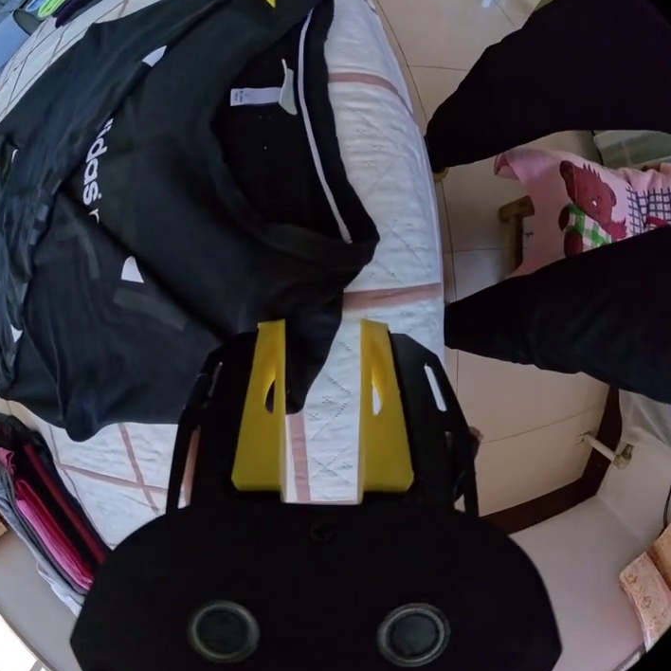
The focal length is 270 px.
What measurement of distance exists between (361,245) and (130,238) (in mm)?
172

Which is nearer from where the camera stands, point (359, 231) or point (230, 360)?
point (230, 360)

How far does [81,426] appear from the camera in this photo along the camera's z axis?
183 millimetres

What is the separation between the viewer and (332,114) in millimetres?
141

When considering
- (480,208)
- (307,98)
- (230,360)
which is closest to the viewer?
(230,360)

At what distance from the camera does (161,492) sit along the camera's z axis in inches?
8.49

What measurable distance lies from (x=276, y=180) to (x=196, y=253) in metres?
0.071

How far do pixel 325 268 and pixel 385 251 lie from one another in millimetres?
44

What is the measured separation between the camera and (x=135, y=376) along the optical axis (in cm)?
17.7

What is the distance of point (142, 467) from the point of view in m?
0.209

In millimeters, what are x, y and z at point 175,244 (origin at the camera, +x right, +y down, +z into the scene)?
(-109, -62, 154)

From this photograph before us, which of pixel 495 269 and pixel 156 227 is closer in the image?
pixel 156 227

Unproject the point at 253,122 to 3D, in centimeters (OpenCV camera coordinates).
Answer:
(-5.2, -14.4, 13.8)

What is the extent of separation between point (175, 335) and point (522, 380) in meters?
1.006

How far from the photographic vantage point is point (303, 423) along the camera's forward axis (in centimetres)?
19.1

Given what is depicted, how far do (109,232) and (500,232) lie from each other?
2.983ft

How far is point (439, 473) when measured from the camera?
0.214ft

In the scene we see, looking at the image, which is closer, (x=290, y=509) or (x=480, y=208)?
(x=290, y=509)

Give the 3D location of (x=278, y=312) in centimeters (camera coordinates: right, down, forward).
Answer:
(-3.6, -1.5, 16.6)

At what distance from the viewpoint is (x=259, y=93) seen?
131 mm

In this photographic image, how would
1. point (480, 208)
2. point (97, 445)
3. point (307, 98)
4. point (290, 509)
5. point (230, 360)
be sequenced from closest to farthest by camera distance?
point (290, 509), point (230, 360), point (307, 98), point (97, 445), point (480, 208)

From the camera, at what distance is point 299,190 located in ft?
0.495

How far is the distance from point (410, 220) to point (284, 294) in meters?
0.103
